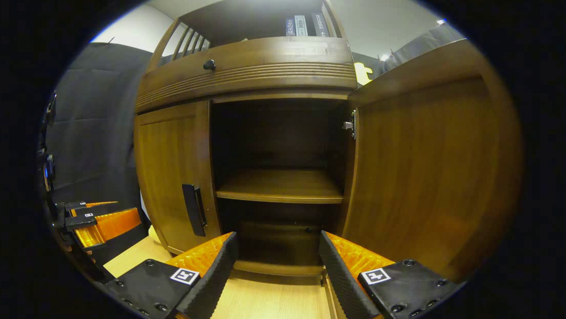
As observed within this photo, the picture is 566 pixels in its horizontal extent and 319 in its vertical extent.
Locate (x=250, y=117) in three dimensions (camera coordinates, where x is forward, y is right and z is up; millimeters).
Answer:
(597, -124, 183)

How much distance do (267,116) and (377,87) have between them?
18.49 inches

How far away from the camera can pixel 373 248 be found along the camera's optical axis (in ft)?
0.536

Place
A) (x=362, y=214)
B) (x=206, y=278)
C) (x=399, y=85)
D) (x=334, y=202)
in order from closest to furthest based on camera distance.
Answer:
(x=206, y=278) → (x=399, y=85) → (x=362, y=214) → (x=334, y=202)

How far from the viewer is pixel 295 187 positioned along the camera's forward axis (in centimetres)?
37.6

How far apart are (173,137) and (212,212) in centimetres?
21.1

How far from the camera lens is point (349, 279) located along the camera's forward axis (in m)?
0.061

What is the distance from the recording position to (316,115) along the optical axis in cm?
58.1

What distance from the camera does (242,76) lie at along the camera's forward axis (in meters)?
0.273

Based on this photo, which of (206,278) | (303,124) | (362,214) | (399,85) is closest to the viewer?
(206,278)

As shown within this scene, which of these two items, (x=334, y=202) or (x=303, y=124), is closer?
(x=334, y=202)

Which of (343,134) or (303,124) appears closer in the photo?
(343,134)

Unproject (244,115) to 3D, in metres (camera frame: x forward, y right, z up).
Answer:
(0.596, -0.146, 0.191)

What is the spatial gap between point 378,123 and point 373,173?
0.245 ft

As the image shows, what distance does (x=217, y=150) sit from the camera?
0.341 m

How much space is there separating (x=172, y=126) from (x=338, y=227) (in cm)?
44.8

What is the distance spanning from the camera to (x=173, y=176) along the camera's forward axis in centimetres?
31.7

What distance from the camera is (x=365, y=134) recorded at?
0.736 ft

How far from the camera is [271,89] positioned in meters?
0.278

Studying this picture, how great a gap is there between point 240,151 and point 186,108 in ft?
1.145

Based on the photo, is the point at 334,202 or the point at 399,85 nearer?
the point at 399,85

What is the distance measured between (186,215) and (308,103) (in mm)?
429

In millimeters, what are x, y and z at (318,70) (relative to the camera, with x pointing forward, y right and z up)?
(258, 67, 189)
